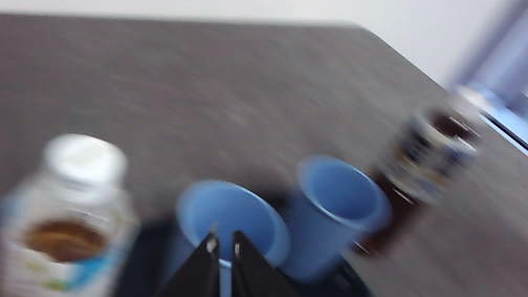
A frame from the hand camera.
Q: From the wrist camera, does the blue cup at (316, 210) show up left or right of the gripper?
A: Right.
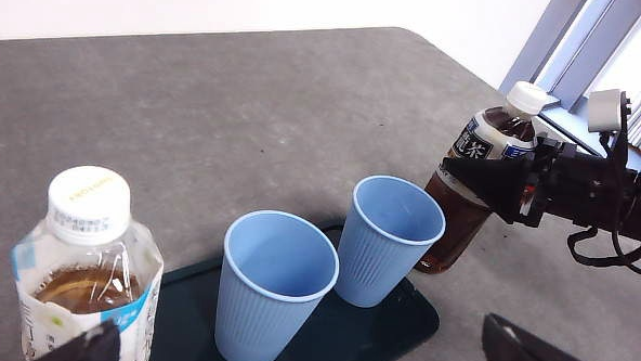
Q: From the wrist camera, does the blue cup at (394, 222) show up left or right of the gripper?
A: Right.
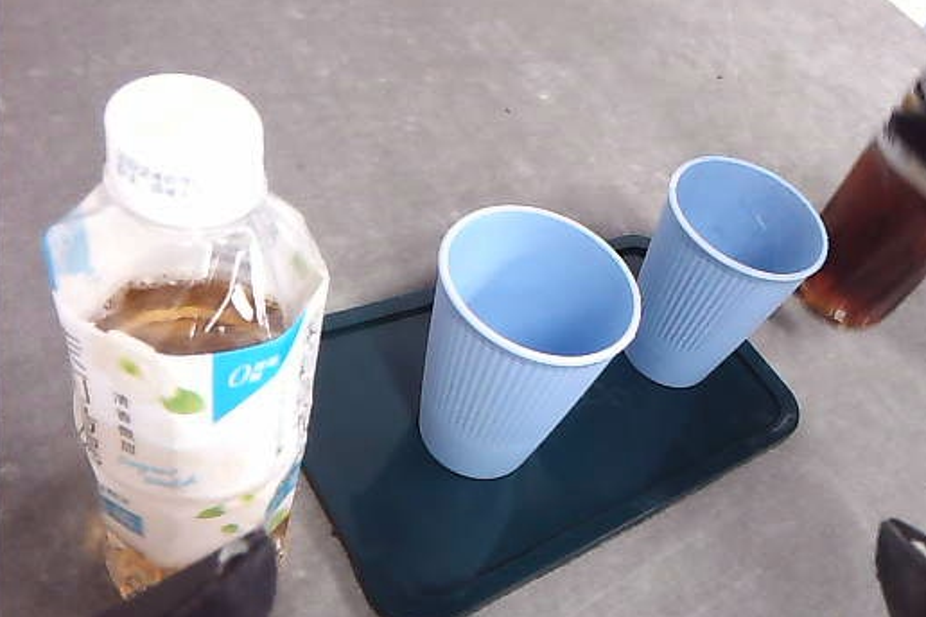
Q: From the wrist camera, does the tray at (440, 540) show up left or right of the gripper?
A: Left.
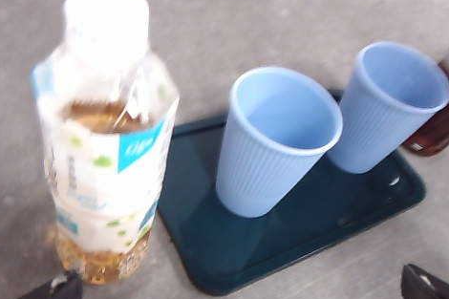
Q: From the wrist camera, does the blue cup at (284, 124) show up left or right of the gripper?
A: Right.
